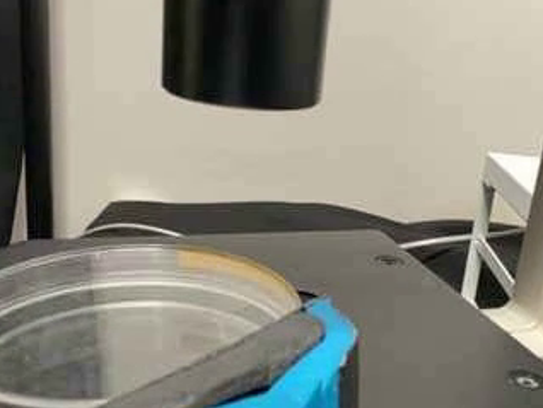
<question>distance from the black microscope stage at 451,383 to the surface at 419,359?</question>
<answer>1.7 cm</answer>
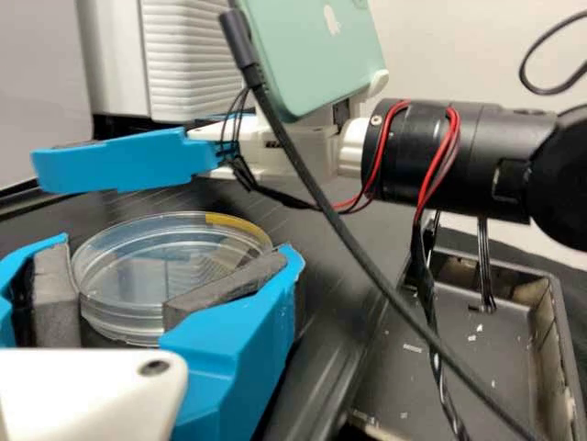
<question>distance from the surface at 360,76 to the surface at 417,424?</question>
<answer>25.0 cm</answer>
